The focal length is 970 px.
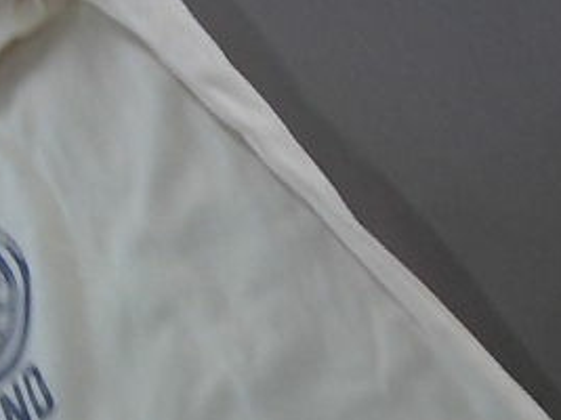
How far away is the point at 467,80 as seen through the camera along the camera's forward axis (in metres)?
0.247

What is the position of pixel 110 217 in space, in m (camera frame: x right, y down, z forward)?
(-0.049, 0.002, 0.284)

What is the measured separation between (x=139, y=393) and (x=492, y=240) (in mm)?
107

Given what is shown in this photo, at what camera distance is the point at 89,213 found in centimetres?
28.7

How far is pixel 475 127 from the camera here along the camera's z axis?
0.245 m

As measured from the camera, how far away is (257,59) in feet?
0.894

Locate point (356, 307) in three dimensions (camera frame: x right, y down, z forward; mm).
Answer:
(20, 25, 251)

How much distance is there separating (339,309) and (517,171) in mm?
58

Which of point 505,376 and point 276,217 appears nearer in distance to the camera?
point 505,376

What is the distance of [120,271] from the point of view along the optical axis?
0.921 ft

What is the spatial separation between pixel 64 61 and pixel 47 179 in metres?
0.035

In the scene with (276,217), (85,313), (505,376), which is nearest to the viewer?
(505,376)

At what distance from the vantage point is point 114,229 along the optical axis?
283 millimetres

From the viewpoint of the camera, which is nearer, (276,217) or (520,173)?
(520,173)

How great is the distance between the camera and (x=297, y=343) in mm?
256

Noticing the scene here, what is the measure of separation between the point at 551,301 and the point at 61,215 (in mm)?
144

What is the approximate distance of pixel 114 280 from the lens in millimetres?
281

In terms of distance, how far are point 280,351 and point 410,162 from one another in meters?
0.061

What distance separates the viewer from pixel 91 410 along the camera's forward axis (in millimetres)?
278

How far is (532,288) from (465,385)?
0.029 metres

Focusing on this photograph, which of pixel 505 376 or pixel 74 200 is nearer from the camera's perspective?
pixel 505 376

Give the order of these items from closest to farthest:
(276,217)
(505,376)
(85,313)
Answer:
(505,376) < (276,217) < (85,313)

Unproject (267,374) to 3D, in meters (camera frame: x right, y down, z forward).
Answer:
(-0.003, 0.044, 0.258)
